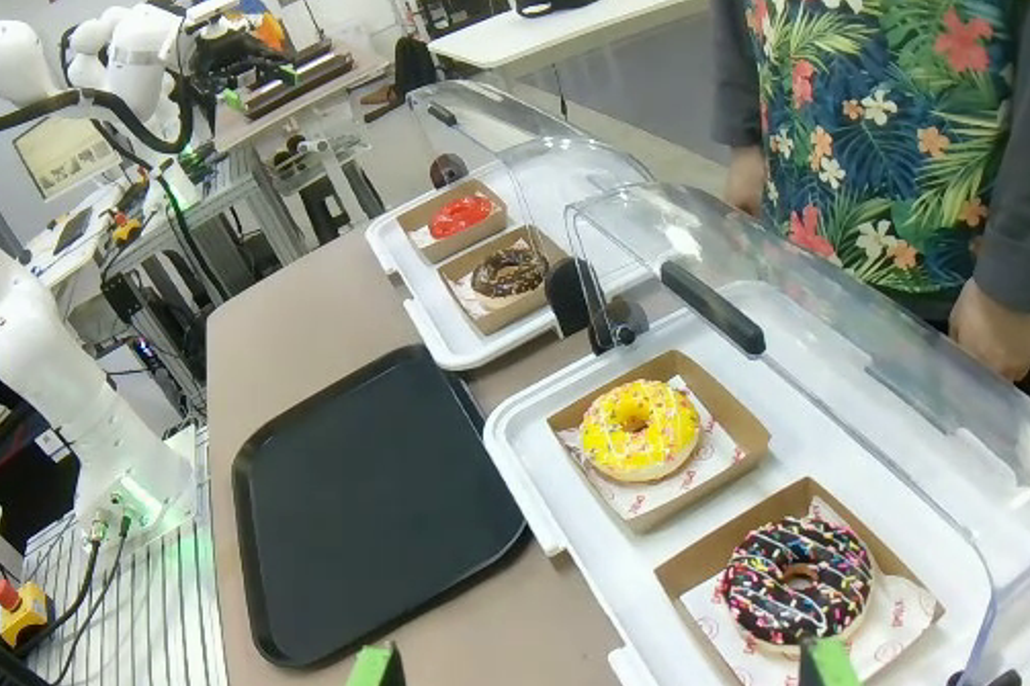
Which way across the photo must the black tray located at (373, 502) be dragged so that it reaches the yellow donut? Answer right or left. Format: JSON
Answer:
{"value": "right"}
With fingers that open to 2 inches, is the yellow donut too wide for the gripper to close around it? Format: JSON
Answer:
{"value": true}
